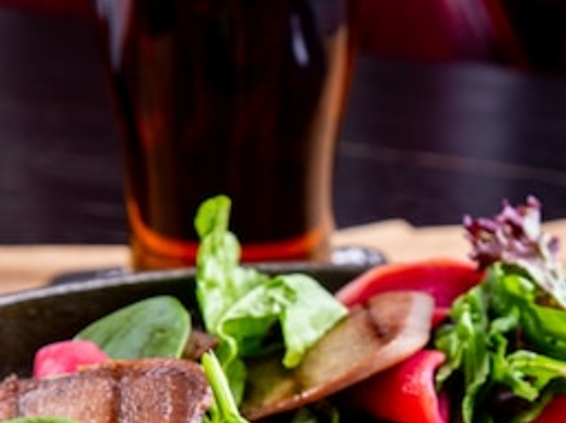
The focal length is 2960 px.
In three-dimensional space, how far apart are the green salad leaf near (514, 369) and the glass of beer near (227, 20)? Answer: 16.8 centimetres
How far into the scene is the green salad leaf near (514, 369), counting from the camera? Answer: 81.9 centimetres
Give me the depth of the glass of beer. Answer: 91.3 centimetres
